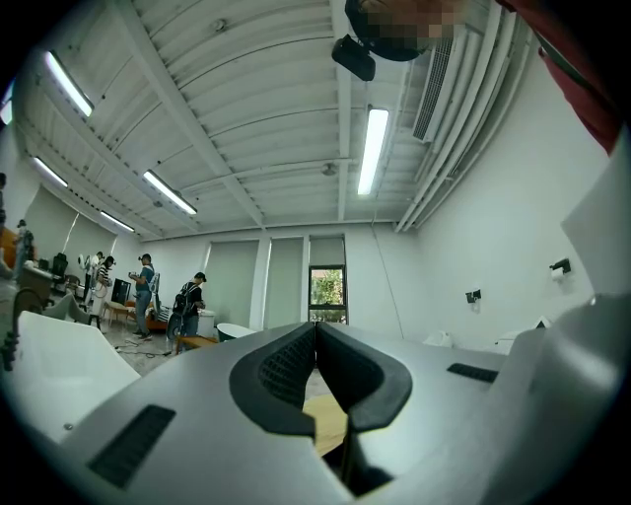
Question: From where the camera stands, is the spot at [355, 278] or the spot at [323, 186] closer? Answer in JSON.
Answer: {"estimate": "spot at [323, 186]"}

Question: Estimate how far from the lens the spot at [394, 321] is. Measure in cm. Answer in JSON.
Answer: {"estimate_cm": 263}

Question: What's the distance to the spot at [278, 194] from the camera position? Measure in cm. Answer in JSON.
Answer: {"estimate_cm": 255}

Question: Compared with the spot at [327, 223], is the spot at [422, 165] farther from the camera? Answer in JSON.
Answer: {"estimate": false}

Question: Compute the depth of the spot at [367, 318] in camera coordinates. Measure in cm. Answer in JSON.
Answer: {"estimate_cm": 273}

Question: How much is the distance from the spot at [278, 194] to the spot at [394, 321]? Measure in cm. Answer in JSON.
Answer: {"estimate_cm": 332}

